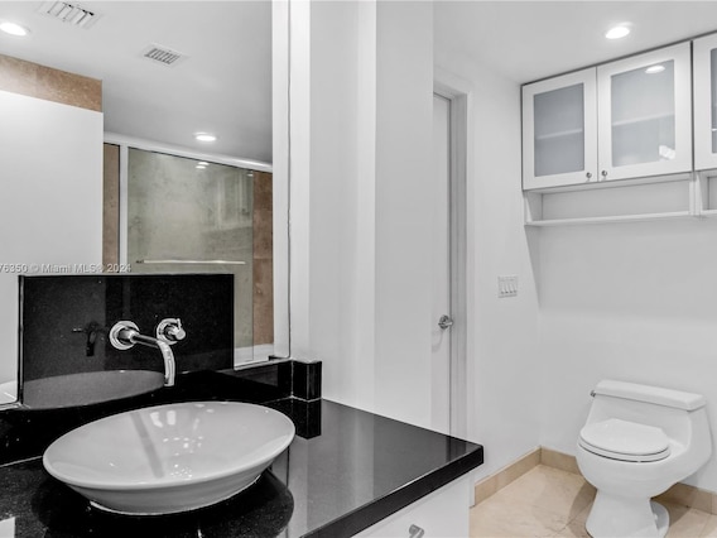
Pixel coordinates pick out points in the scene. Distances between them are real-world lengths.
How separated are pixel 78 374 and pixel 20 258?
0.85 ft

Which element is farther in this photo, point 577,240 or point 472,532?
point 577,240

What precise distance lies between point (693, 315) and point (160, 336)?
2.47m

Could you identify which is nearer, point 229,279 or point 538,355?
point 229,279

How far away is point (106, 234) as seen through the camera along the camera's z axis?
1.12 meters

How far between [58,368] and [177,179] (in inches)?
19.1

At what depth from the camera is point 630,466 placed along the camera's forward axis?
2.08 m

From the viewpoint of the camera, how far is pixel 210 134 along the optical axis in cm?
133

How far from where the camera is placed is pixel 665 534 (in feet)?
7.30

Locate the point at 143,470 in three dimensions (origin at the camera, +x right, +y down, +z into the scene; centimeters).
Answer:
(-40, 37, 97)

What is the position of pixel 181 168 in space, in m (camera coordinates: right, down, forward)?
(-0.43, -0.24, 1.25)

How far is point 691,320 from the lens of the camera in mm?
2493

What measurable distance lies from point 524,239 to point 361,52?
68.2 inches

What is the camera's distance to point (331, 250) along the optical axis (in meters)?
1.44

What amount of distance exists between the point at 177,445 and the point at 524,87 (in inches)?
103

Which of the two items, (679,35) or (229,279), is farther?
(679,35)

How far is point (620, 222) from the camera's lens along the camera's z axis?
8.87 feet

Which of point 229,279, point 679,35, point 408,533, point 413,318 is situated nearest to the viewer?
point 408,533

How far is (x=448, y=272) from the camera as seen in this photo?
2.56m

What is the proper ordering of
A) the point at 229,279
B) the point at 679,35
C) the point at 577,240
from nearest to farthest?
the point at 229,279 → the point at 679,35 → the point at 577,240

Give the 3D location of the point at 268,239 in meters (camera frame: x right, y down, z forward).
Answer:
(-0.25, -0.08, 1.42)

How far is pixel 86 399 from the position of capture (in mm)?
1091

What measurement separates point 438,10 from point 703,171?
1373 millimetres
